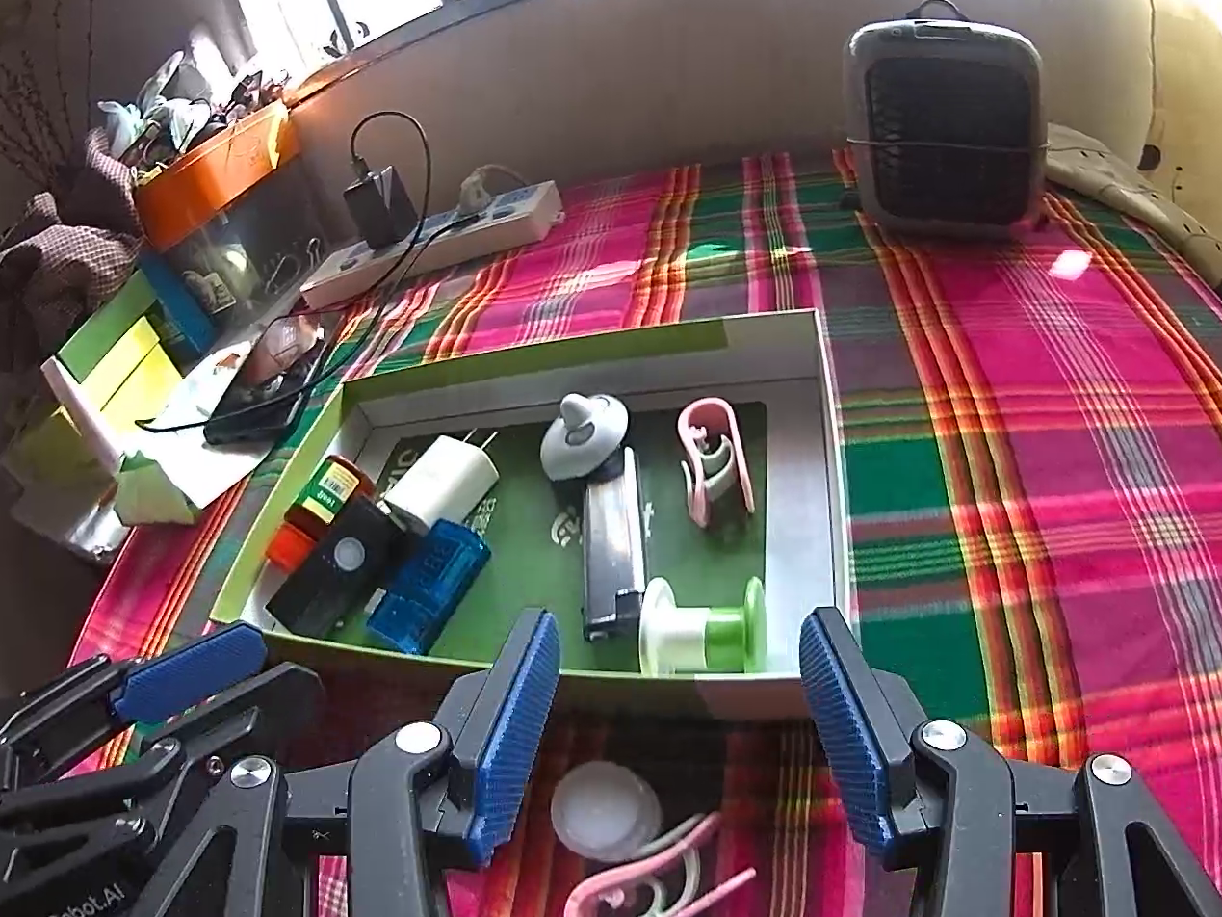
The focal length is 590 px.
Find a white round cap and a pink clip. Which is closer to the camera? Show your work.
White round cap: pixel (606, 811), depth ≈ 13.3 cm
Pink clip: pixel (707, 472), depth ≈ 20.8 cm
Depths: 13.3 < 20.8
Closer: white round cap
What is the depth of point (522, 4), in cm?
40.8
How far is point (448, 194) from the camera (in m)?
0.561
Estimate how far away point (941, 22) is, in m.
0.228
